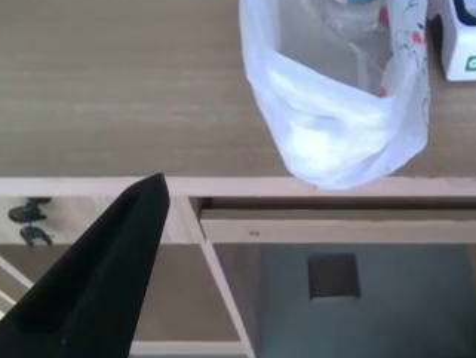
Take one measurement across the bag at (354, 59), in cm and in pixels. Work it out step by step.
True size ≈ 13.5 cm
Edges: (243, 61), (426, 59)
Size in pixels = sqrt((426 - 243)^2 + (61 - 59)^2) = 183 px
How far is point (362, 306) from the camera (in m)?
1.087
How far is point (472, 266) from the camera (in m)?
1.141
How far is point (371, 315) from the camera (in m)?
1.075
